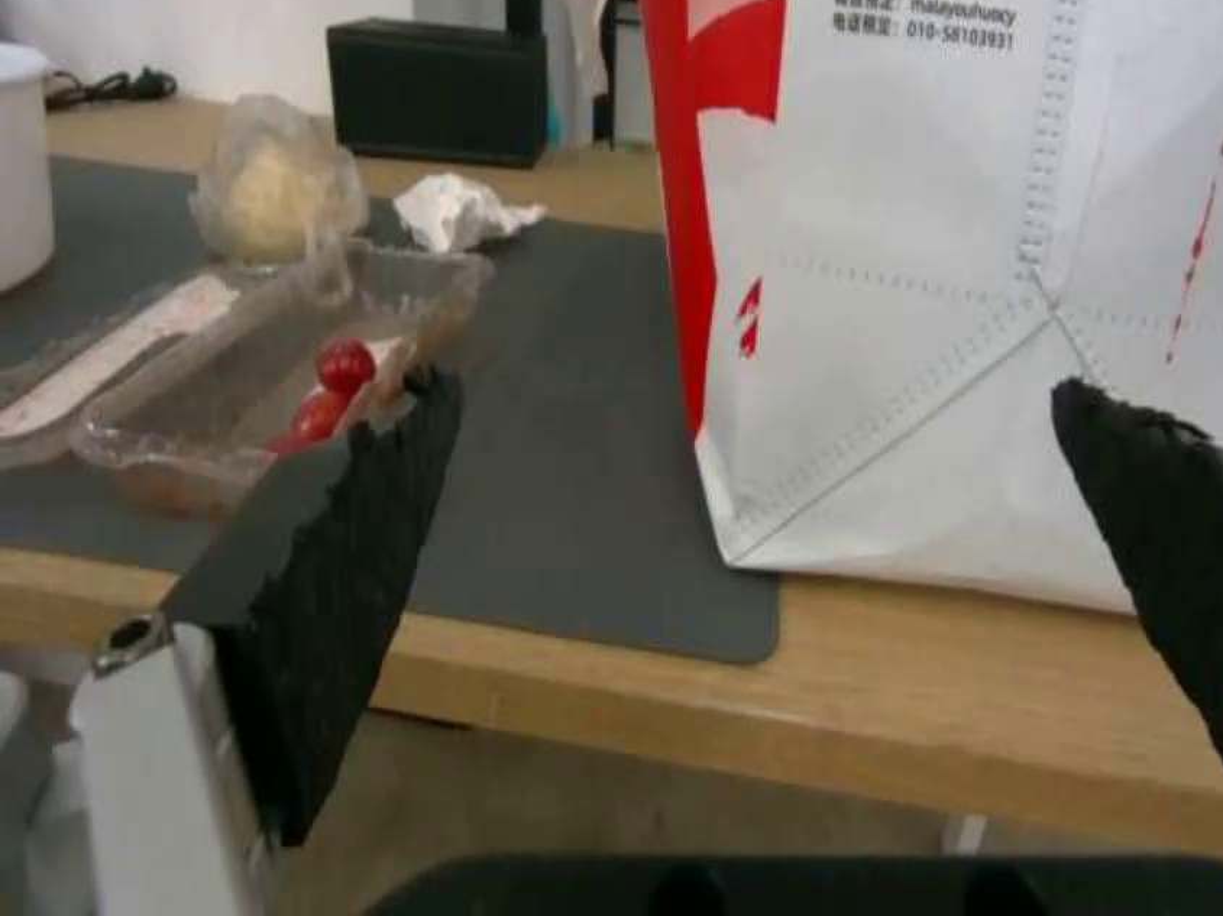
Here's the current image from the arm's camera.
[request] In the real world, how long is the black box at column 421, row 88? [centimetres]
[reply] roughly 21.3 centimetres
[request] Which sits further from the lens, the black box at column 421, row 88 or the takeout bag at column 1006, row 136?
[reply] the black box
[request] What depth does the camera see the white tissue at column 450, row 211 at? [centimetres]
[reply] roughly 50.2 centimetres
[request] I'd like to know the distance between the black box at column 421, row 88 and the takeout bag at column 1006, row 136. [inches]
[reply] roughly 25.3 inches
